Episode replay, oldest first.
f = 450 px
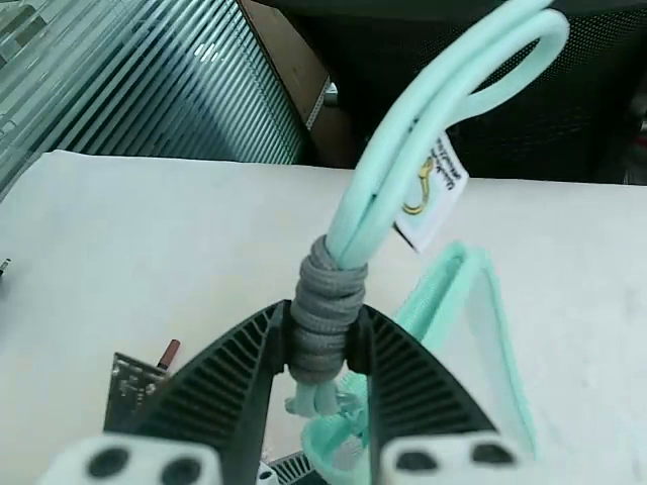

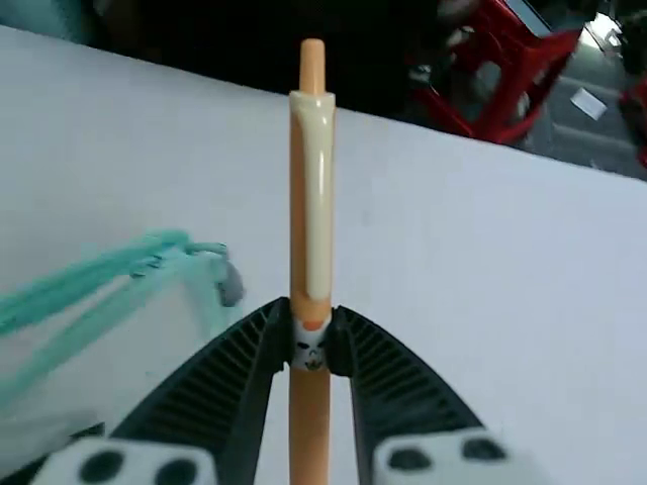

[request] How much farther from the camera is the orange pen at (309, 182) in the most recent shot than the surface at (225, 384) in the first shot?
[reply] 1.1 inches
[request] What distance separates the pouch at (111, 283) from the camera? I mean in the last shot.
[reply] ~14.2 inches
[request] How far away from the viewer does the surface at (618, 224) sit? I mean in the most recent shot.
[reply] ~18.3 inches
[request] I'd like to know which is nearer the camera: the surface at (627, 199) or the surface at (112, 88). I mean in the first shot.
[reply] the surface at (627, 199)
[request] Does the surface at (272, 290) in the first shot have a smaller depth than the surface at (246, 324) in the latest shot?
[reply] no
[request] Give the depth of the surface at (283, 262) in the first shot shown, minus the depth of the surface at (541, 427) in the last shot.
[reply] 3.3 inches
